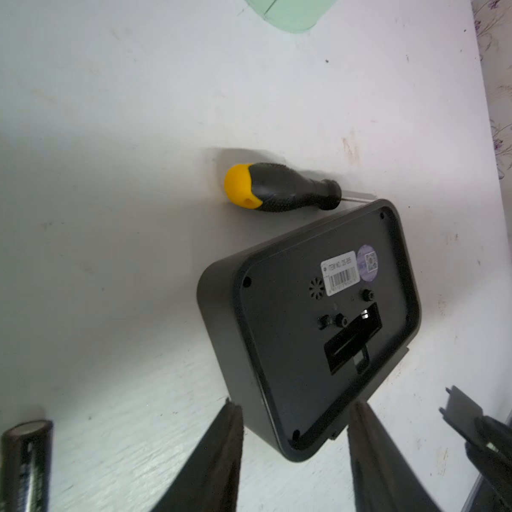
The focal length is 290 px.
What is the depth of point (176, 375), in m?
0.142
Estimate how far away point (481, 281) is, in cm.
43.2
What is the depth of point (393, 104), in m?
0.303
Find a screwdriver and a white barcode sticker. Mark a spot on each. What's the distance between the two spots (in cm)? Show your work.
Screwdriver: pixel (267, 187), depth ≈ 15.8 cm
White barcode sticker: pixel (338, 267), depth ≈ 17.3 cm
Offset across the image ≈ 5.9 cm
Depth offset = 17.3 - 15.8 = 1.5 cm
Total distance = sqrt(offset across the image^2 + depth offset^2) = sqrt(5.9^2 + 1.5^2) = 6.1 cm
